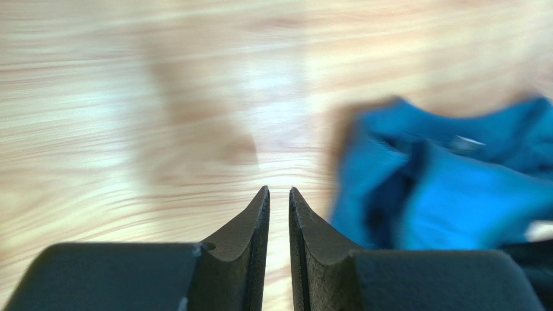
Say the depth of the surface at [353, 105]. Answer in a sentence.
The surface at [353, 105] sits about 18.2 centimetres away.
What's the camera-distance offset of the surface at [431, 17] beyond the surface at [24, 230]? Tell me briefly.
2.8 centimetres farther.
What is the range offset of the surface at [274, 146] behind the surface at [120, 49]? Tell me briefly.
4.6 centimetres.
